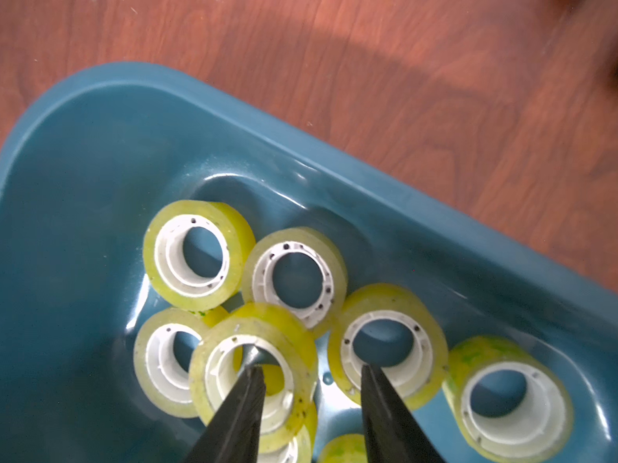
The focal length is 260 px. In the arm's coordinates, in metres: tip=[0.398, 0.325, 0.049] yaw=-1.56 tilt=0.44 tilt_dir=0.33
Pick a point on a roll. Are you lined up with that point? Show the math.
Roll: pixel (272, 316)
Spot straight below the gripper: (323, 369)
Error right in the image ≈ -0.019 m
Error up in the image ≈ 0.020 m
Image right, in the arm's axes = (cos(yaw), sin(yaw)) = (cos(-1.56), sin(-1.56)) = (0.011, -1.000)
Image up, in the arm's axes = (-sin(yaw), cos(yaw)) = (1.000, 0.011)
Move = error right × image right + error up × image up = -0.019 × (0.011, -1.000) + 0.020 × (1.000, 0.011) = (0.020, 0.019) m
New position = tip + move = (0.398, 0.325) + (0.020, 0.019) = (0.418, 0.344) m
Distance to move = √(0.020² + 0.019²) = 0.028 m
Lined up (within 0.02 m)? 0.028 ≥ 0.02, so no
